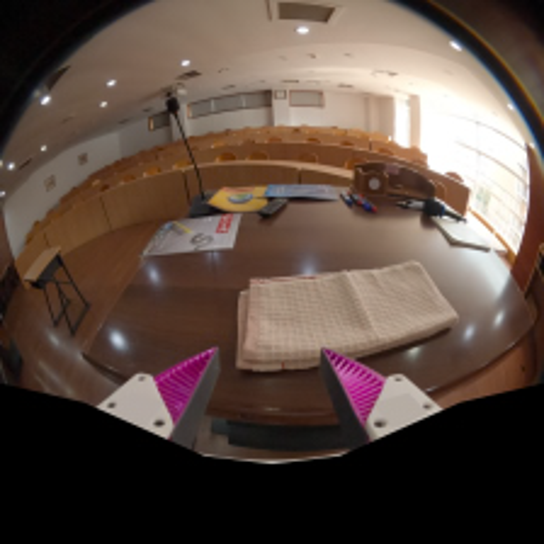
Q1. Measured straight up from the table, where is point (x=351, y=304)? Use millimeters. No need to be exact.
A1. about 21 mm

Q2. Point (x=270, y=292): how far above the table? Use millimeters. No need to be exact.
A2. about 17 mm

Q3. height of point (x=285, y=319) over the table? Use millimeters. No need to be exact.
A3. about 17 mm

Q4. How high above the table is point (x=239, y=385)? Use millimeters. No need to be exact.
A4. about 0 mm

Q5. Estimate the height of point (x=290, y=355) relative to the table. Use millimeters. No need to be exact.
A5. about 27 mm

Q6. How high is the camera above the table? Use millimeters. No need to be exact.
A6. about 270 mm

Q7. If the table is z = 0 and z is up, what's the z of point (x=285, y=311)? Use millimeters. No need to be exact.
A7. about 16 mm

